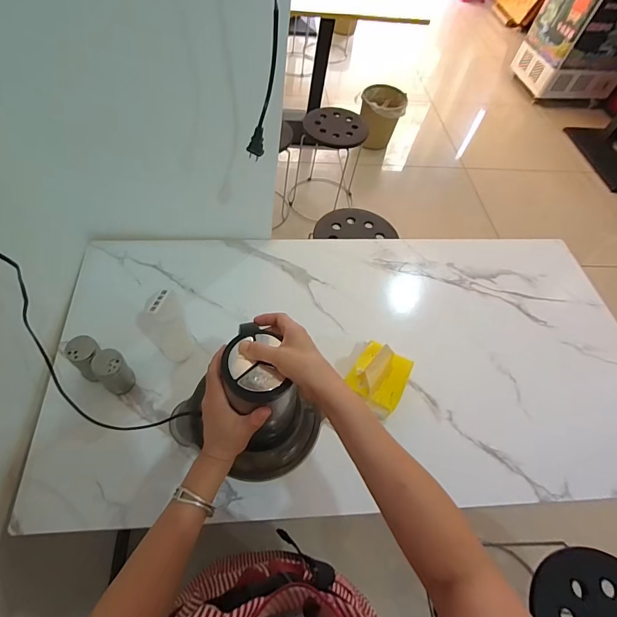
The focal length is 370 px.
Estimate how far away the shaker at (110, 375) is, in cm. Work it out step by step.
Opposite edges: (98, 349), (127, 393)
Real span ~ 9.3 cm
Apparent span = sqrt((127 - 98)**2 + (393 - 349)**2) = 53 px
Depth = focal length * real span / apparent span = 370 * 9.3 / 53 = 64.9 cm
